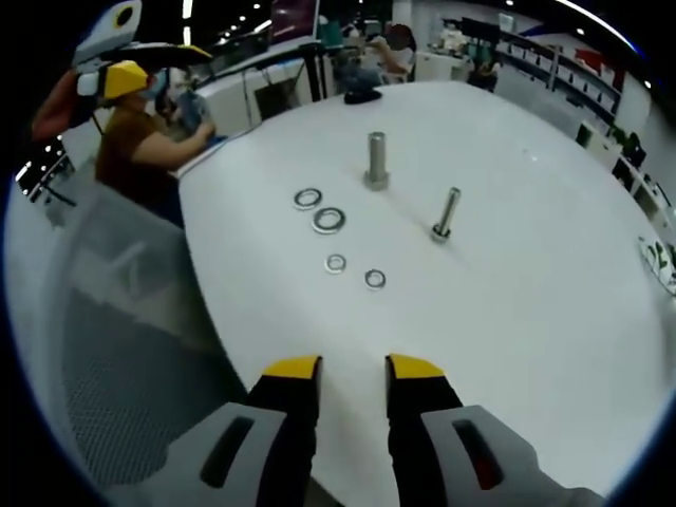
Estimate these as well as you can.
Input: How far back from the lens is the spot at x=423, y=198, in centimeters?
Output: 24.4 cm
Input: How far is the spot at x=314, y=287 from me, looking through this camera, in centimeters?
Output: 19.1 cm
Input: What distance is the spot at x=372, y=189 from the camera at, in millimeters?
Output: 255 mm
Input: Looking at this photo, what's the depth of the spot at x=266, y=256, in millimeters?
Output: 215 mm
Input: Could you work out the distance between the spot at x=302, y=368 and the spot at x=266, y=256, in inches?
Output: 5.9 in
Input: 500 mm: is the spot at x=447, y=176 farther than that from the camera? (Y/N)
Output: N
